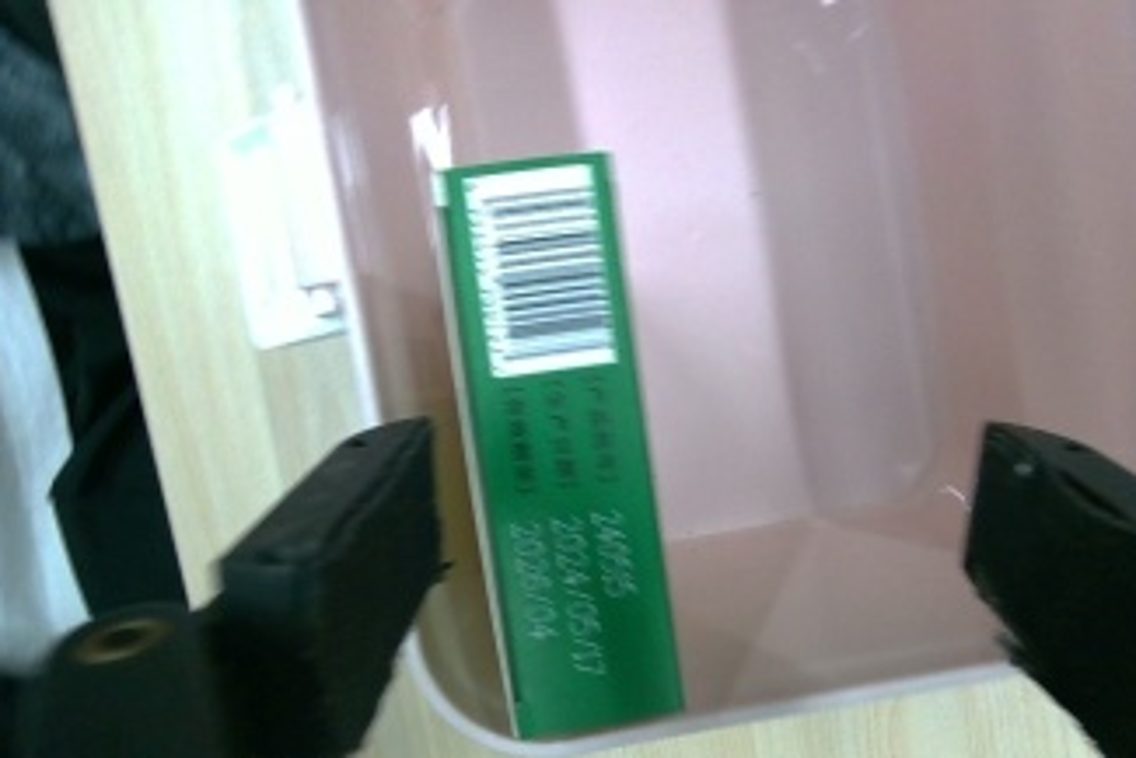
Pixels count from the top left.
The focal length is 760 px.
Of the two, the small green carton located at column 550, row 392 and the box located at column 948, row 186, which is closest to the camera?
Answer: small green carton
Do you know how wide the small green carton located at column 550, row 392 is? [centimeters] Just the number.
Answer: 2.8
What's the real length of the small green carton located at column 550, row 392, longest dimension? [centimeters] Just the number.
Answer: 9.5
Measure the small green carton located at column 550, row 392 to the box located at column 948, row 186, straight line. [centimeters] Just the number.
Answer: 18.5
